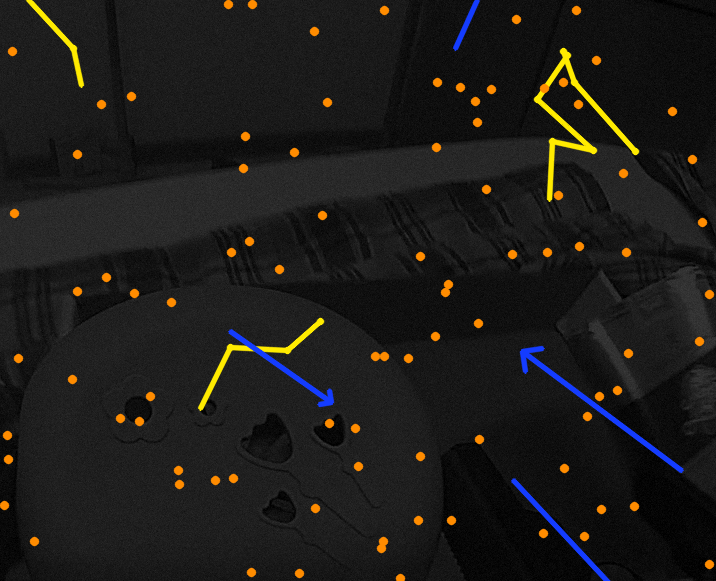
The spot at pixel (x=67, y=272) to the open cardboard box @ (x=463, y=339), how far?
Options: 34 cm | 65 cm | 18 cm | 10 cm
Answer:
18 cm
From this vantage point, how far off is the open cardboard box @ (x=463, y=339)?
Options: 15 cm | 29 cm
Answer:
29 cm
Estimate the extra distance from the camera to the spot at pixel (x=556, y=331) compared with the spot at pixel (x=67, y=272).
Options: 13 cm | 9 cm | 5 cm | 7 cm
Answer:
5 cm
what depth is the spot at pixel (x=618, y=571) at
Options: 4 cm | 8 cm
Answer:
8 cm
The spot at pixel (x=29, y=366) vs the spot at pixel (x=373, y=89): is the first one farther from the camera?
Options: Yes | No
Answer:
No
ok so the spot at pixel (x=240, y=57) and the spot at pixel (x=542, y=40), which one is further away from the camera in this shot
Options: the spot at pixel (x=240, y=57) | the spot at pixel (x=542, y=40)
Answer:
the spot at pixel (x=240, y=57)
